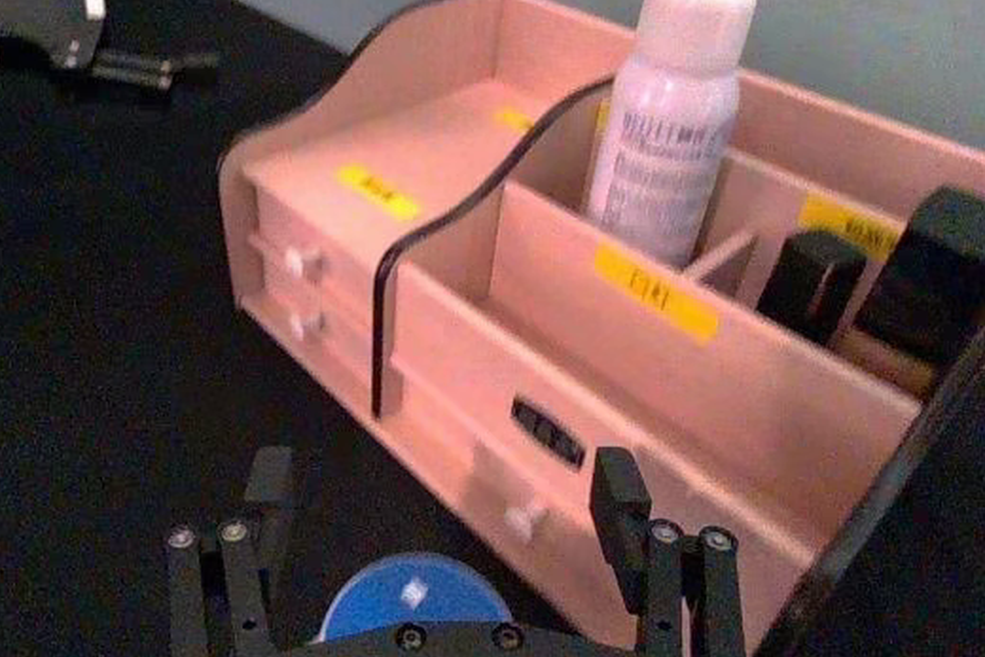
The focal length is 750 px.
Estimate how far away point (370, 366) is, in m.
0.33
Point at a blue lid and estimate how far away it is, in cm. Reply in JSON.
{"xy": [406, 585], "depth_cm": 21.2}
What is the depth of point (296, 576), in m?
0.27
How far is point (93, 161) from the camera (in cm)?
50.7
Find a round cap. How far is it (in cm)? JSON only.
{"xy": [698, 12], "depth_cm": 23.7}
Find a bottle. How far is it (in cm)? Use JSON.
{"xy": [671, 112], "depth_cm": 25.3}
